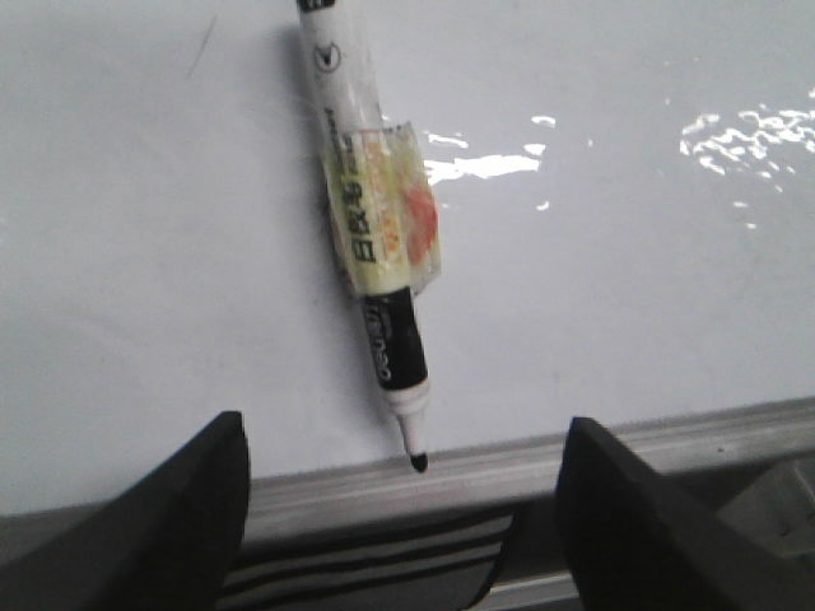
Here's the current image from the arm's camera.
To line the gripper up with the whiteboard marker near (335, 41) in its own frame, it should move 1.5 centimeters to the left and 7.2 centimeters up.
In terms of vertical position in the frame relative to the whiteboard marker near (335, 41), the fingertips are further down.
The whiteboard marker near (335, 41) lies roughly 9.3 centimeters from the fingertips.
